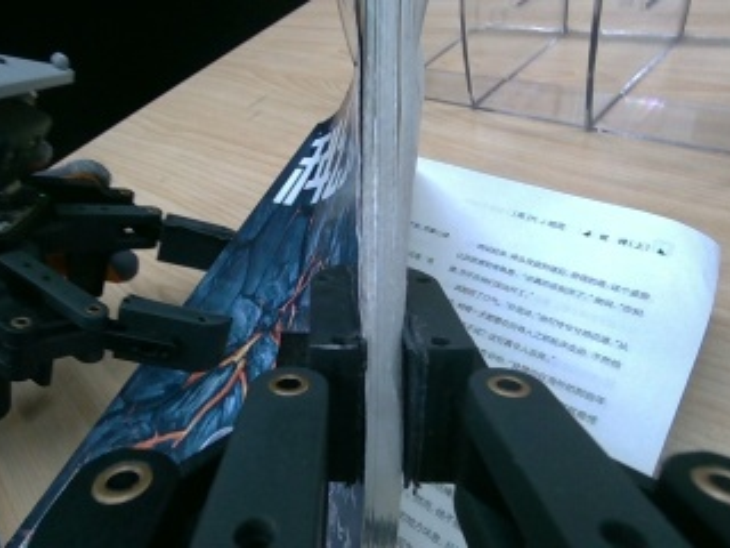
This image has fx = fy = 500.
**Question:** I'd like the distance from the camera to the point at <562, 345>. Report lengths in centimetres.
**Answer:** 17.9 centimetres

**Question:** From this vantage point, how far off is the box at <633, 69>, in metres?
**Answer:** 0.332 metres

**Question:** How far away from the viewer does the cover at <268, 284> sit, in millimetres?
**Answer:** 201 millimetres

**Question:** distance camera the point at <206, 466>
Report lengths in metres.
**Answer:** 0.061 metres

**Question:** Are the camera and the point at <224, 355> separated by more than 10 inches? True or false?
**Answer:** False

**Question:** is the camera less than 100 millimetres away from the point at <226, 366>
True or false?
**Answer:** False

